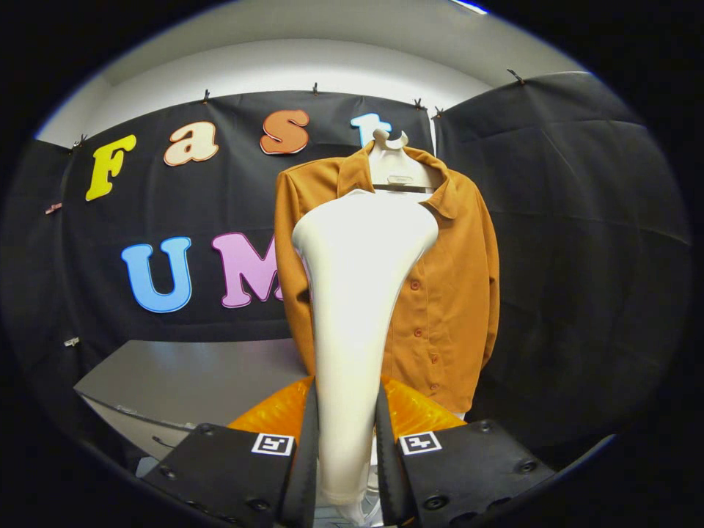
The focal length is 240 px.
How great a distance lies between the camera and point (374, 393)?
106 millimetres

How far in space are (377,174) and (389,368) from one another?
401 mm

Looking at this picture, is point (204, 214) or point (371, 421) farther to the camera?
point (204, 214)

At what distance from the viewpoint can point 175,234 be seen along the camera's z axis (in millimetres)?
722

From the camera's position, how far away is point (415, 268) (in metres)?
0.404

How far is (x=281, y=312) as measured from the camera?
0.893 m

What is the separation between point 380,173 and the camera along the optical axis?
0.396 meters

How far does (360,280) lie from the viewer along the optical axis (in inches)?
4.80

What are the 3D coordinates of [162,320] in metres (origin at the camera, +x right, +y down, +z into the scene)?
(-0.759, 0.251, 0.714)

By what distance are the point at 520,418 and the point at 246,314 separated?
1248 mm

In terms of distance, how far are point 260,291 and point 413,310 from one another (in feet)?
2.112

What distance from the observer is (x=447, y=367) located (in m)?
0.415

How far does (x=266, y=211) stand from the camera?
84.6cm

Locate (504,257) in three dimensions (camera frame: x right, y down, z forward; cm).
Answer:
(60.2, -3.5, 81.6)

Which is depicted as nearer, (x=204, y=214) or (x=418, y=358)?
(x=418, y=358)

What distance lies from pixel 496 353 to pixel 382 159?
94.1 cm

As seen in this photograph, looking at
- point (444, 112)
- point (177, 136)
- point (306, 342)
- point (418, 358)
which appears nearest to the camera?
point (306, 342)

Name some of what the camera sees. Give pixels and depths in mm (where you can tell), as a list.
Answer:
- white hanger (390, 158)
- garment steamer (356, 294): 120 mm
